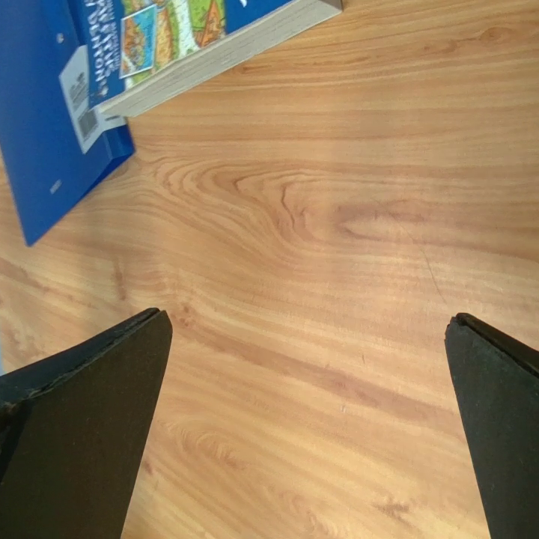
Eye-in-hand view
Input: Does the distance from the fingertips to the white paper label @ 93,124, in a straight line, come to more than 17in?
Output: no
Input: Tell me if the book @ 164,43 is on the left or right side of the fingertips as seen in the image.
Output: left
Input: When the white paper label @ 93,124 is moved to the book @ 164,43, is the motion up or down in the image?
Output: up
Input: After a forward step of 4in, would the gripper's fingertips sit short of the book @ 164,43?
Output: yes
